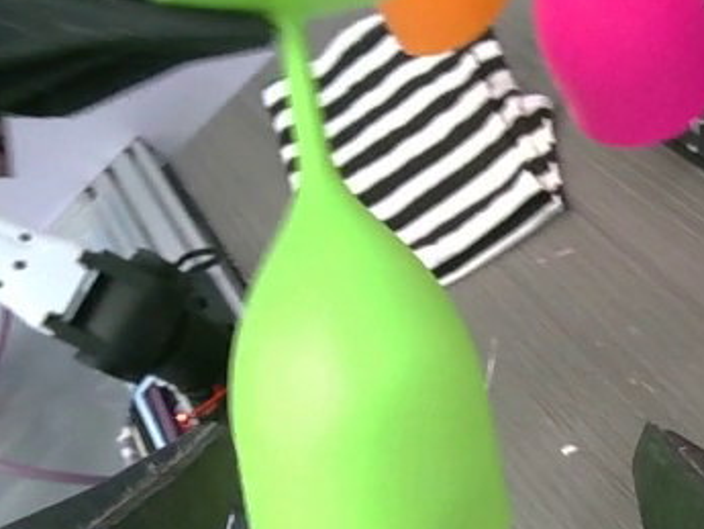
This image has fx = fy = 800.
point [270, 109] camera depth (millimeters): 765
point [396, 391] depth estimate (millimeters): 207
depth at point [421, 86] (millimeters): 670
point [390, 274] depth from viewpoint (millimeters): 220
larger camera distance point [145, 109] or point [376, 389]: point [145, 109]
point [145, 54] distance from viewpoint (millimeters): 229
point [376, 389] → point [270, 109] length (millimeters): 590
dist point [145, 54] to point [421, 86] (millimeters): 463
